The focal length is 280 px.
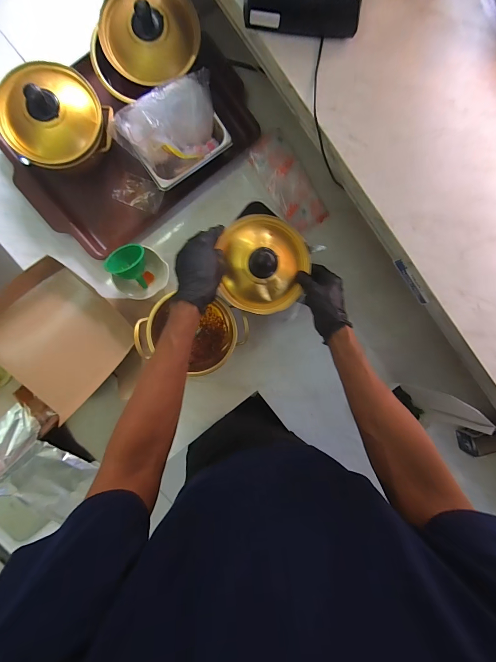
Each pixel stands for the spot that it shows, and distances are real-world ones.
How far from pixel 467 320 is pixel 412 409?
28.5 centimetres

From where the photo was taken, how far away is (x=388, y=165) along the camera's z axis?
0.441 meters

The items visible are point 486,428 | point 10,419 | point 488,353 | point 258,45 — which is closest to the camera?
point 258,45

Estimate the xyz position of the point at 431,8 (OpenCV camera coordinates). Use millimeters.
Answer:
(272, -476, 419)

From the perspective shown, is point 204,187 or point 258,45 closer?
point 258,45

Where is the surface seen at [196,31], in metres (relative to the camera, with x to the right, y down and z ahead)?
(-0.092, -0.534, 0.507)

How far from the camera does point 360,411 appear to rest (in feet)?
1.328

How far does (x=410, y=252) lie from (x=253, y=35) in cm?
39.0

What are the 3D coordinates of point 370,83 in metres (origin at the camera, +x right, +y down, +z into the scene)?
(0.183, -0.370, 0.425)

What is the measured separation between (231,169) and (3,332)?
0.578 meters

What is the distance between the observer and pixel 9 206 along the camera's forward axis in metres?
0.590

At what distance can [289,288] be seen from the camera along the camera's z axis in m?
0.532

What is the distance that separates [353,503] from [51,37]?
9.084 ft

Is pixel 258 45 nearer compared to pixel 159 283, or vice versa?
pixel 258 45

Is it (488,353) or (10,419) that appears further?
(10,419)

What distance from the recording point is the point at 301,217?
0.633m

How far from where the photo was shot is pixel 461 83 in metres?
0.434

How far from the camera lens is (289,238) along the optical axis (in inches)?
20.71

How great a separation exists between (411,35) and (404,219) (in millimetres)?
264

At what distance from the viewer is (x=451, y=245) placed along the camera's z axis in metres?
0.451

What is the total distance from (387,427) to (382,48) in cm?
55.1

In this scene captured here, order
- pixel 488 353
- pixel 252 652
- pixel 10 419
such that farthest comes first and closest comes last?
pixel 10 419, pixel 488 353, pixel 252 652

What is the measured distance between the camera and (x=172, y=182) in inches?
21.44
